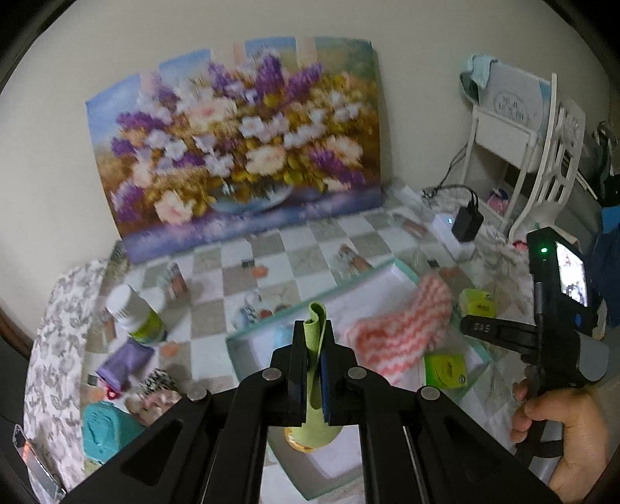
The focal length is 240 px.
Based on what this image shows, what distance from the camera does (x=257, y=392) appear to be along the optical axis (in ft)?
0.209

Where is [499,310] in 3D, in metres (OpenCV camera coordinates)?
(0.344, 0.079, 0.321)

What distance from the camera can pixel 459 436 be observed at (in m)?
0.043

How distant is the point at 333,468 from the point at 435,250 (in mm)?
416

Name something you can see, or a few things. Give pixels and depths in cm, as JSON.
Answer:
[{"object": "pink-and-white knitted cloth", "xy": [399, 330], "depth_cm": 27.2}, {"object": "shallow white tray", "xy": [382, 277], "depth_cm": 38.2}, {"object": "purple pouch", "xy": [124, 361], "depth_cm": 26.4}, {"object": "checked counter", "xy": [217, 310], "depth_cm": 35.9}, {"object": "thin green cloth", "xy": [315, 368], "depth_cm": 9.7}, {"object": "white bottle", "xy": [134, 312], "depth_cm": 26.2}]

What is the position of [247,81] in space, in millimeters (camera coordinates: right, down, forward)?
(-110, -330, 320)

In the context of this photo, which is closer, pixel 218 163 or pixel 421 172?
pixel 218 163

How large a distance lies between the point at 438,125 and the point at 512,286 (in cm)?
45.6

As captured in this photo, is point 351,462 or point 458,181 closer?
point 351,462

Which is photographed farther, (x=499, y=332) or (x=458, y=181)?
(x=458, y=181)

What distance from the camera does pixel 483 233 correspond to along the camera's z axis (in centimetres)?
46.6

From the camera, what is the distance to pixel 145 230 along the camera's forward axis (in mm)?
412

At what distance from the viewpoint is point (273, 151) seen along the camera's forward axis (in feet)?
1.334

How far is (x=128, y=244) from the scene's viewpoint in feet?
1.353

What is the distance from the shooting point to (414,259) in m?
0.407

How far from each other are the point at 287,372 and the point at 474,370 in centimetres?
32.3

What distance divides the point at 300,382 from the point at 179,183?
446 millimetres

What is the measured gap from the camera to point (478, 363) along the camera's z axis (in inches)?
10.11
